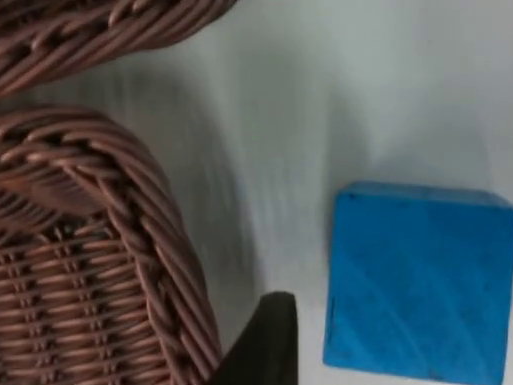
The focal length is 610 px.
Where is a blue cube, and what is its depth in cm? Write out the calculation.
Position in the image: (422, 282)
Endpoints: (329, 275), (511, 292)
Span in the image = √((511 − 329)² + (292 − 275)²) = 183 px
Physical span ≈ 4.9 cm
Distance = focal length × physical span / span in the image = 610 × 4.9 / 183 = 16.3 cm
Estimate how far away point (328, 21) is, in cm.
21.8
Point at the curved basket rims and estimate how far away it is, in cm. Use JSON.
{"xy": [146, 243], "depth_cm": 16.1}
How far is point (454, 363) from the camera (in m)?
0.165
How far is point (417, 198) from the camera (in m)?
0.169
